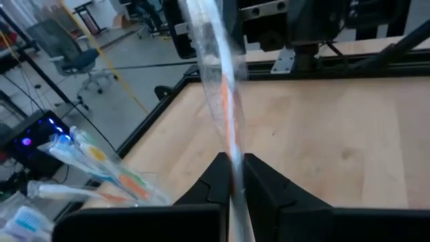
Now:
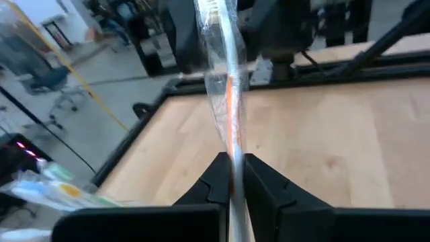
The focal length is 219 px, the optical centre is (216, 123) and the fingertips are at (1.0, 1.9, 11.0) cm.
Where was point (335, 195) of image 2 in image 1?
[346, 188]
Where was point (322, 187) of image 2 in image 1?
[334, 178]
